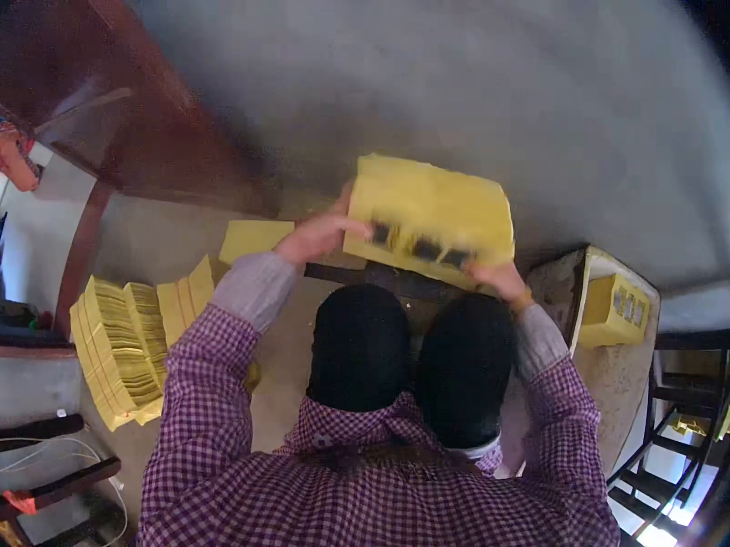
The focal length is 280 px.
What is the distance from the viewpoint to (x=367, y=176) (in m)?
0.33

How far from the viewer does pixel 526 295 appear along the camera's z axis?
36.8cm

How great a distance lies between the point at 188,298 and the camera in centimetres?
67.7

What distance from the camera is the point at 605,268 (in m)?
0.48

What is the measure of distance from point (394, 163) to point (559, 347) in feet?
1.13

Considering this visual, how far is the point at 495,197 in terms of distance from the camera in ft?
1.13

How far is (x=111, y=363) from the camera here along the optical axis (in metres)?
0.52

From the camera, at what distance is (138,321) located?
0.67 m

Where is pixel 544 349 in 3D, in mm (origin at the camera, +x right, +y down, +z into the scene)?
(259, 108, 333)

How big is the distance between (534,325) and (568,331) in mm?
238

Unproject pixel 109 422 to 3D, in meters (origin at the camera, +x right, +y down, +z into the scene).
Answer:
(-0.754, 0.457, 0.482)

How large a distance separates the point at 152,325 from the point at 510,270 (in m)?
0.99

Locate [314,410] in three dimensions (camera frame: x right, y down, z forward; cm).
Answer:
(-6.6, 18.7, 34.6)

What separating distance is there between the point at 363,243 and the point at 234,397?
0.27 metres

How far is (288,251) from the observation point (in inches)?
14.36

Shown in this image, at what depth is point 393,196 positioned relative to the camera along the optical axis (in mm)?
334
